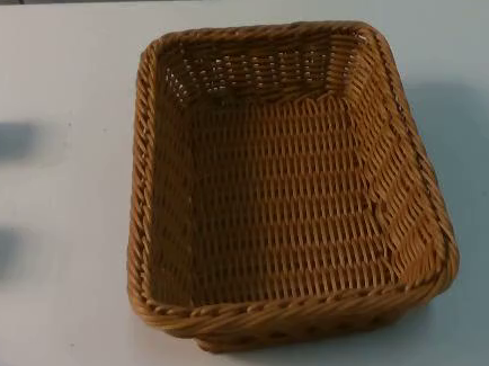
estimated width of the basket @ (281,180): 19.5 centimeters
